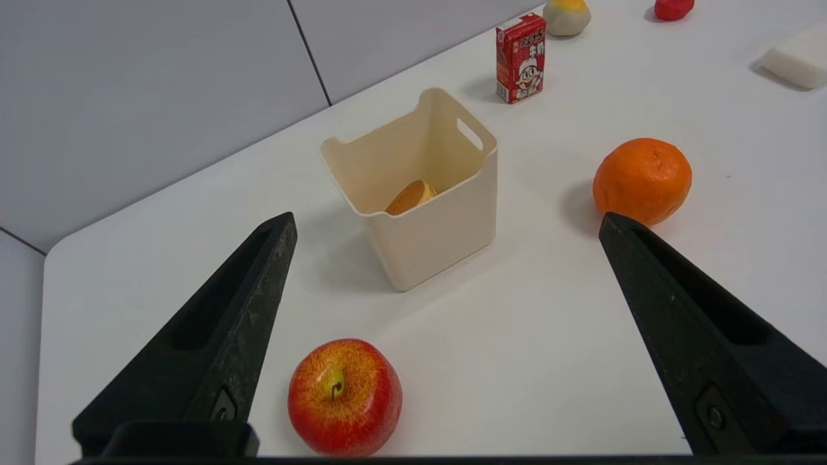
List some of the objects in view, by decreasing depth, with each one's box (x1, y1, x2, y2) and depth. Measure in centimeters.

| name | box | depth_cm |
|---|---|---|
| red juice box | [496, 13, 546, 103] | 44.8 |
| beige plastic basket | [321, 88, 498, 291] | 39.0 |
| orange fruit | [386, 180, 437, 215] | 37.8 |
| orange fruit | [592, 138, 692, 227] | 32.6 |
| red apple | [288, 339, 402, 457] | 26.5 |

